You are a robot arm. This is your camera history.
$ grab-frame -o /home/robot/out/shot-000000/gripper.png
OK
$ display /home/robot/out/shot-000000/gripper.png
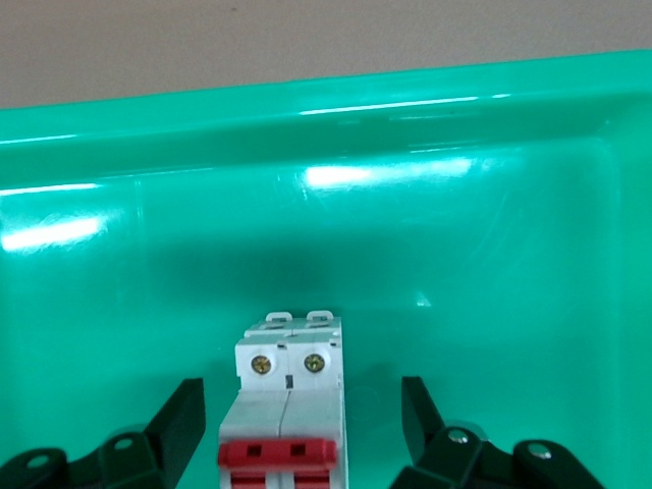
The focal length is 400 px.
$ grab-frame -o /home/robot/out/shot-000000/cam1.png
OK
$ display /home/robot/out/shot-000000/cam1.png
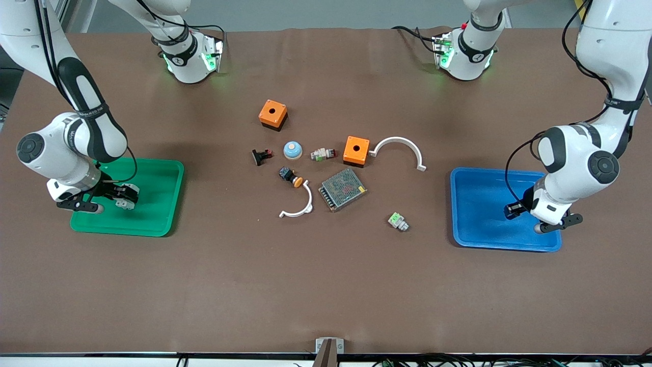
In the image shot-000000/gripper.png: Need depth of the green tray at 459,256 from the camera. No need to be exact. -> Approximately 17 centimetres
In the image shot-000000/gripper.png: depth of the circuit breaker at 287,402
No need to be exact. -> Approximately 13 centimetres
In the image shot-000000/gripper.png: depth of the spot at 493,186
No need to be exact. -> Approximately 17 centimetres
